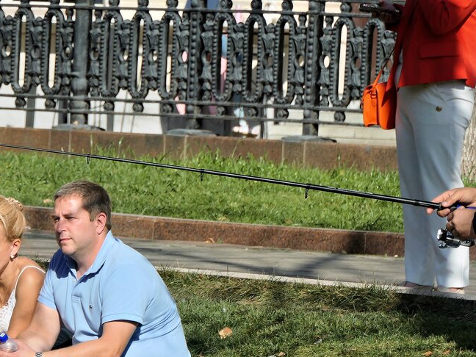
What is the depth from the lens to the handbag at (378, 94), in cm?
3190.0
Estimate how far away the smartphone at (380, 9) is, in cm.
3170.0
